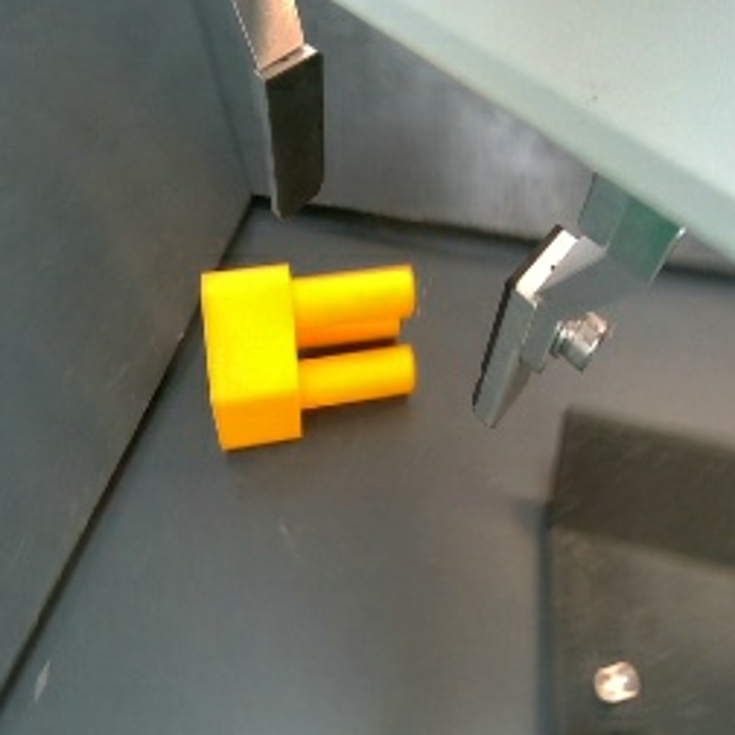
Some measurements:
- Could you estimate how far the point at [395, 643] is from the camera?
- Roughly 19 cm.
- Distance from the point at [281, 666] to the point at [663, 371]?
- It comes to 23 cm.
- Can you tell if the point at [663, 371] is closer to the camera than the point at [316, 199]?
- yes
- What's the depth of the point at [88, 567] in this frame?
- Maybe 20 cm.
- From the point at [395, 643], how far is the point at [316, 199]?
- 22 cm or so.
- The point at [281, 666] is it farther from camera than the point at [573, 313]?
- yes
